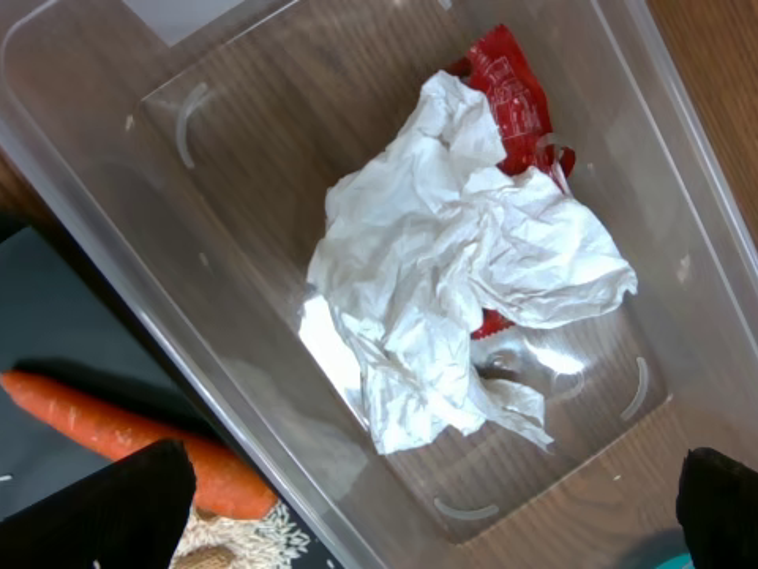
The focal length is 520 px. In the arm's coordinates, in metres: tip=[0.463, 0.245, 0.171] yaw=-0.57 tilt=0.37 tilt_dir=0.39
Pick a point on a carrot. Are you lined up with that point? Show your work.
Carrot: pixel (105, 427)
Spot straight below the gripper: (370, 314)
Gap right in the picture: about -0.118 m
Gap up in the picture: about -0.052 m
Picture right, in the arm's axes = (cos(yaw), sin(yaw)) = (cos(-0.57), sin(-0.57)) = (0.842, -0.540)
Picture up, in the arm's axes = (-sin(yaw), cos(yaw)) = (0.540, 0.842)
Move = gap right * picture right + gap up * picture up = -0.118 * (0.842, -0.540) + (-0.052) * (0.540, 0.842) = (-0.127, 0.020) m
New position = tip + move = (0.463, 0.245) + (-0.127, 0.020) = (0.336, 0.265) m
Distance to move = sqrt((-0.127)^2 + 0.020^2) = 0.129 m
Lined up (within 0.02 m)? 0.129 >= 0.02, so no
